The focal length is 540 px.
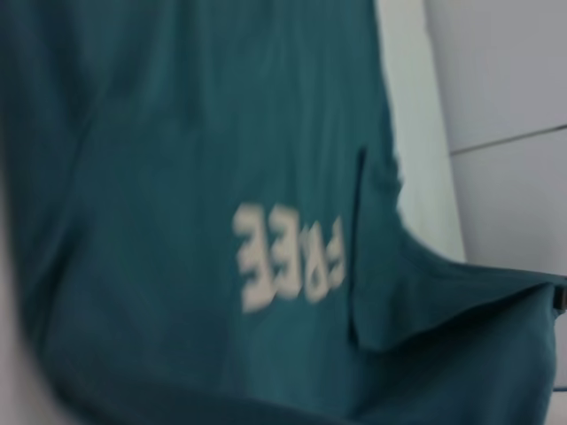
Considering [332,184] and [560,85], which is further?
[560,85]

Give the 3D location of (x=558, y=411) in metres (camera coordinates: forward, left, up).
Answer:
(0.853, -0.440, -0.307)

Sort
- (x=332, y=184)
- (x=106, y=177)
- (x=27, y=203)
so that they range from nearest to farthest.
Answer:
(x=27, y=203)
(x=106, y=177)
(x=332, y=184)

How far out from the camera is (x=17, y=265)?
182 mm

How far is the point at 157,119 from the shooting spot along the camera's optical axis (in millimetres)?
250

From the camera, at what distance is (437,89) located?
2.894ft

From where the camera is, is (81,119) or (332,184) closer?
(81,119)

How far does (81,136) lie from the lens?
209 millimetres

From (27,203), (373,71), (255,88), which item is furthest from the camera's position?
(373,71)

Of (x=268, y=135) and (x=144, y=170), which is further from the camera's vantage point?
(x=268, y=135)

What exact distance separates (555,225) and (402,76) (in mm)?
343

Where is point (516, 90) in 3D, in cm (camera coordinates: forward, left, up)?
(84.4, -37.0, 19.4)

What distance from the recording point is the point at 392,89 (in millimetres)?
642

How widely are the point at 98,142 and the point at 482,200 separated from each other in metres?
0.765

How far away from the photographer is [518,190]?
843mm

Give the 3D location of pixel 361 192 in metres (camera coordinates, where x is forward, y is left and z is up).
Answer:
(0.482, -0.075, 0.021)

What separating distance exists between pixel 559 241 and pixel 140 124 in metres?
0.755

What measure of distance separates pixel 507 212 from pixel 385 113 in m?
0.378

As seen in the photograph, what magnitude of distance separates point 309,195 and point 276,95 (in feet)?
0.244

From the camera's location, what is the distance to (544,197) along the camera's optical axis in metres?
0.825

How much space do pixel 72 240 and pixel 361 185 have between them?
0.325 metres

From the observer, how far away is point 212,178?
0.286 metres

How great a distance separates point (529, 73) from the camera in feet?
2.740
